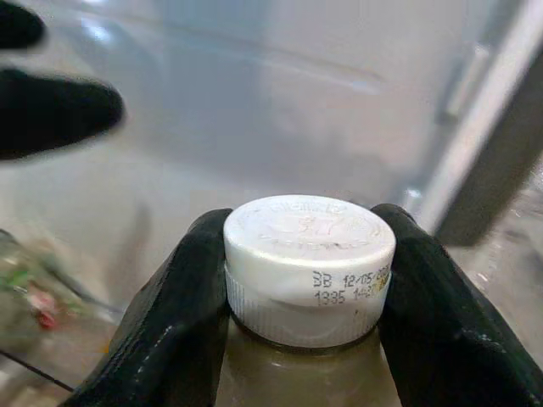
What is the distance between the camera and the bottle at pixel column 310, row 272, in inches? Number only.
2.3
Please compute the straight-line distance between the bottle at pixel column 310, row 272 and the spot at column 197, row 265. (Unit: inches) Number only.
0.8
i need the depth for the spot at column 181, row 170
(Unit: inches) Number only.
10.1
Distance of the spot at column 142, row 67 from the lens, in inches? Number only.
8.6
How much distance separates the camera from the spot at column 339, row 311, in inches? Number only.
2.5
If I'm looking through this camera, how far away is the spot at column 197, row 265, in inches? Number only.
2.6
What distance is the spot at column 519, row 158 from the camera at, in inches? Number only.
6.6
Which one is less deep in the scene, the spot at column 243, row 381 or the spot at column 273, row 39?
spot at column 243, row 381
